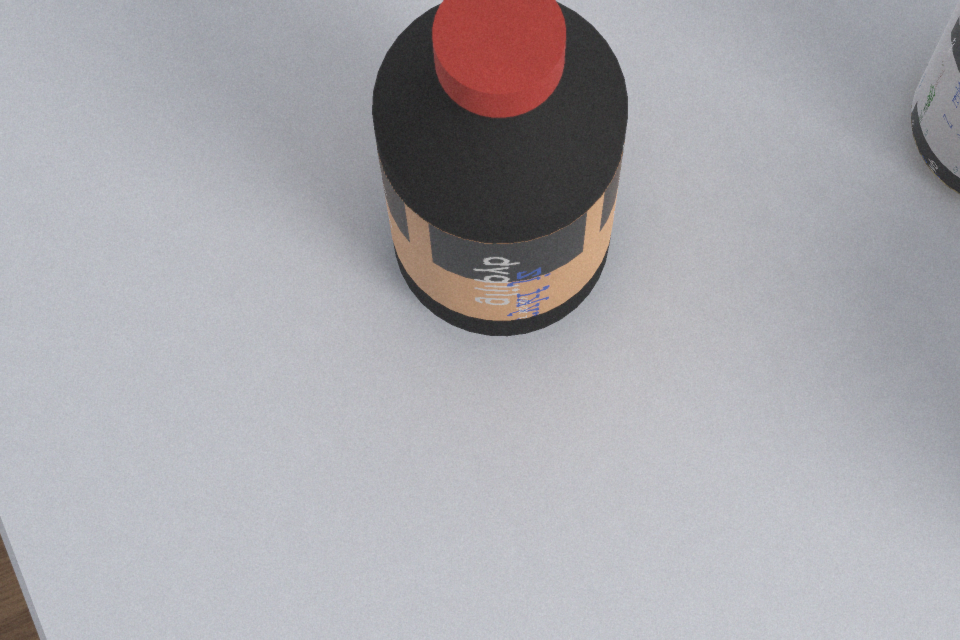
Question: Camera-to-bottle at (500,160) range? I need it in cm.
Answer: 44.8

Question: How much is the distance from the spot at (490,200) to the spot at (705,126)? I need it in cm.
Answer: 12.9

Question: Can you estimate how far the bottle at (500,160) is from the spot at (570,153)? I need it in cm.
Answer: 1.7

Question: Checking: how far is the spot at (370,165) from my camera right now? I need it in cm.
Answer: 56.1

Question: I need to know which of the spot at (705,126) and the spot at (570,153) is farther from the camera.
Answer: spot at (705,126)

